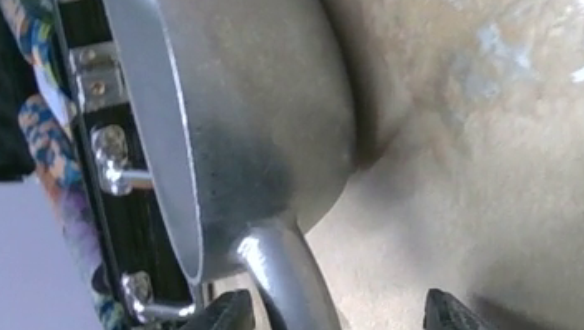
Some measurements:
**Question:** Please estimate how far the scoop at column 239, row 63 lies from the spot at pixel column 432, row 85. A rough figure will do.
**Answer:** 37 millimeters

**Question:** Say how much deeper the spot at pixel column 397, row 101 sits than the spot at pixel column 445, row 319. A rough figure will do.
**Answer:** 28 millimeters

**Question:** How far is it from the spot at pixel column 115, row 315 over to the spot at pixel column 445, row 319? A rough figure will do.
**Answer:** 337 millimeters

**Question:** Tell me the distance from the camera to the scoop at column 239, row 63. A rough figure will do.
**Answer:** 142 millimeters

**Question:** Camera-to-spot at pixel column 0, row 25 range? A rough figure will do.
**Answer:** 497 millimeters

**Question:** I'd like the distance from the camera to the spot at pixel column 115, row 315. A rough figure will do.
**Answer:** 427 millimeters

**Question:** Kindly provide the distance between the spot at pixel column 402, row 40 and the spot at pixel column 397, row 101. A rough figure will do.
**Answer:** 14 millimeters

**Question:** How far is the spot at pixel column 130, row 282 from where the picture was taken? A rough figure will do.
**Answer:** 366 millimeters

